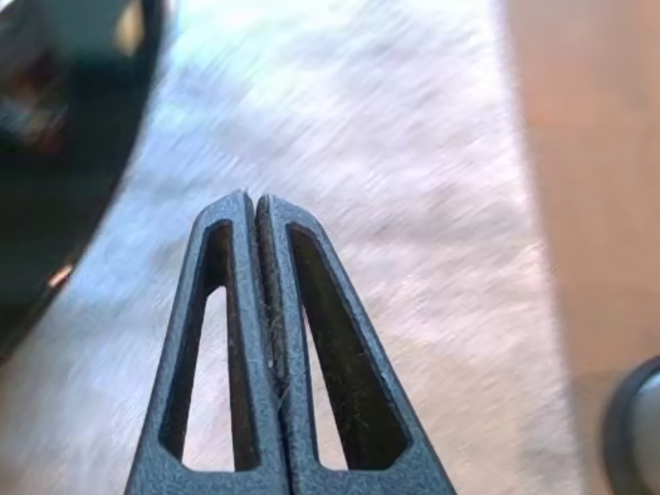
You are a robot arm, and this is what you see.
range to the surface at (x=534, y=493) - 86.6cm
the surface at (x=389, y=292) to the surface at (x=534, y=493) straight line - 25.4cm
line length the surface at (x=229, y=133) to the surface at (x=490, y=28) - 38.1cm
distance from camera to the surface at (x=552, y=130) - 106.7cm
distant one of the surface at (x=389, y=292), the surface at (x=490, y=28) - the surface at (x=490, y=28)
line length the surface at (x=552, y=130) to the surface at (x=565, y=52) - 12.6cm
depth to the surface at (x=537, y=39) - 112.5cm
